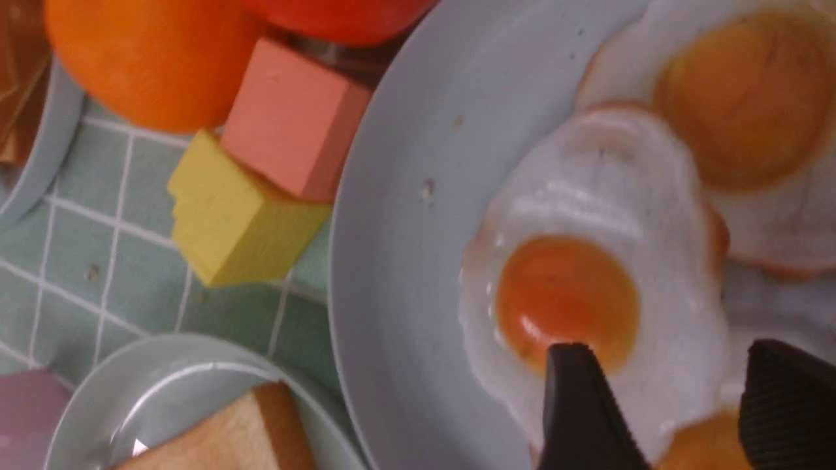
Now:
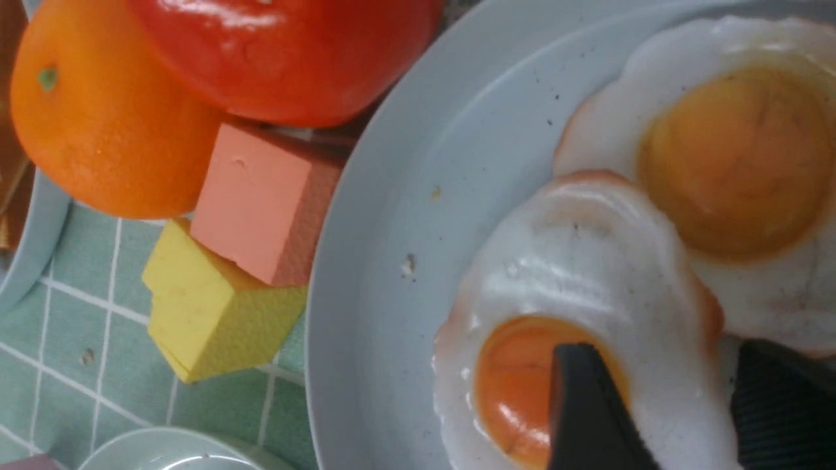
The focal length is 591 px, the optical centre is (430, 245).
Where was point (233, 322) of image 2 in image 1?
[259, 232]
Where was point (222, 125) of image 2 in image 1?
[259, 40]
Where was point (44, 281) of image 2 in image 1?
[48, 198]
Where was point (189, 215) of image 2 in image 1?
[220, 128]
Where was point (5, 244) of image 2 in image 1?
[11, 157]
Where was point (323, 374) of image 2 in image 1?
[343, 284]
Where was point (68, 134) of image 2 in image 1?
[107, 38]
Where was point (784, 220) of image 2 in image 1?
[782, 151]
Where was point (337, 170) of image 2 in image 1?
[367, 93]
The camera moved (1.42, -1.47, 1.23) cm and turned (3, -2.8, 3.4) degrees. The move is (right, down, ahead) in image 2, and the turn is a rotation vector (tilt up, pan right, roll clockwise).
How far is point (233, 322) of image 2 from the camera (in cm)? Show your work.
Match in image 1: (259, 232)
Lens distortion: small
With the camera's turn undone = (259, 232) rotated by (-3, 2.8, -3.4) degrees = (290, 272)
Parallax in x = 290 - 233 = 57 px
Pixels from centre = 290 - 430 = -140 px
Depth = (focal length × move right - pixels from centre × move ahead) / parallax = (591 × 1.42 - (-140) × 1.23) / 57 = (839.22 - (-172.2)) / 57 = 1011.42 / 57 = 17.7 cm
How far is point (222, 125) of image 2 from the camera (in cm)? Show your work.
Match in image 1: (259, 40)
Lens distortion: small
With the camera's turn undone = (259, 40) rotated by (-3, 2.8, -3.4) degrees = (282, 86)
Parallax in x = 282 - 222 = 60 px
Pixels from centre = 282 - 430 = -148 px
Depth = (focal length × move right - pixels from centre × move ahead) / parallax = (591 × 1.42 - (-148) × 1.23) / 60 = (839.22 - (-182.04)) / 60 = 1021.26 / 60 = 17.0 cm
